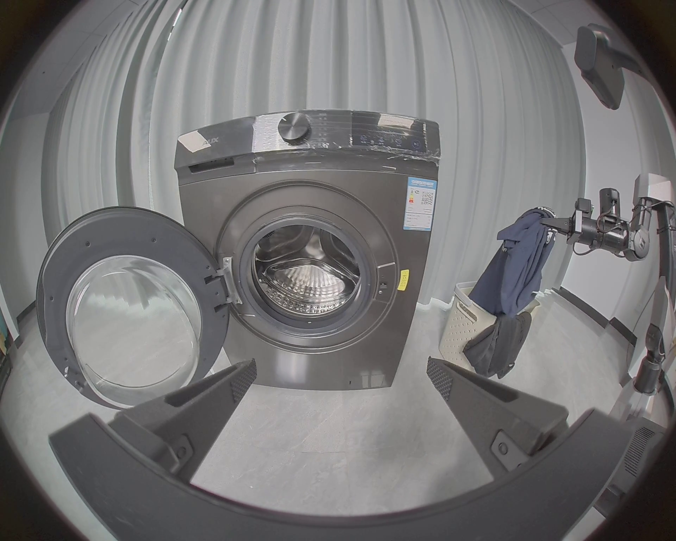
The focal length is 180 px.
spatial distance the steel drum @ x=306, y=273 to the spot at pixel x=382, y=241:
0.421 m
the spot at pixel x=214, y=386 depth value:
0.061 m
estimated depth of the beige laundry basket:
0.626 m
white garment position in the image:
white garment not found
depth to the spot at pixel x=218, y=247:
0.394 m
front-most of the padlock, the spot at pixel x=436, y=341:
no padlock in view
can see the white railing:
no
